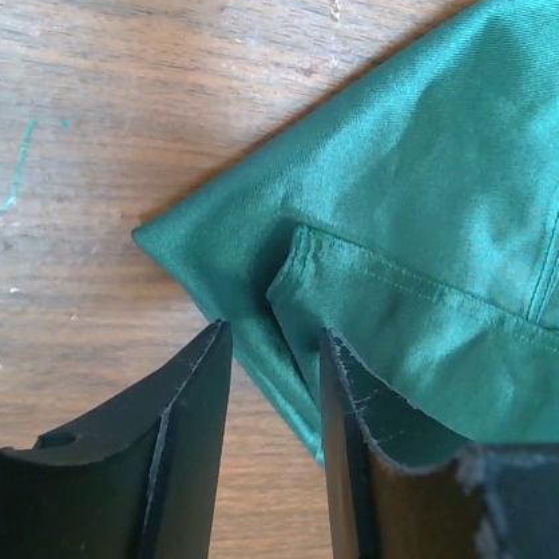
Question: how much left or right till im lined up with the green cloth at (498,211)
Measure in inches.
Answer: right by 3.0

Question: How far must you still advance to be level with the green cloth at (498,211)? Measure in inches. Digits only.
Answer: 2.0

